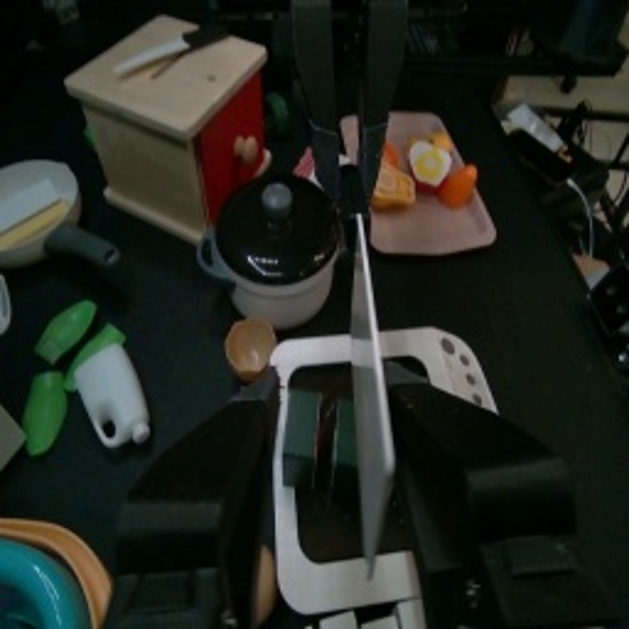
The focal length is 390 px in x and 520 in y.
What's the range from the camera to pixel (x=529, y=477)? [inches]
2.8 in
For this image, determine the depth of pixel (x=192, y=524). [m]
0.070 m
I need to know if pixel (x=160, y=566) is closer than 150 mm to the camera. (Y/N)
Y
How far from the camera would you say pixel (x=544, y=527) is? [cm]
7.2 cm
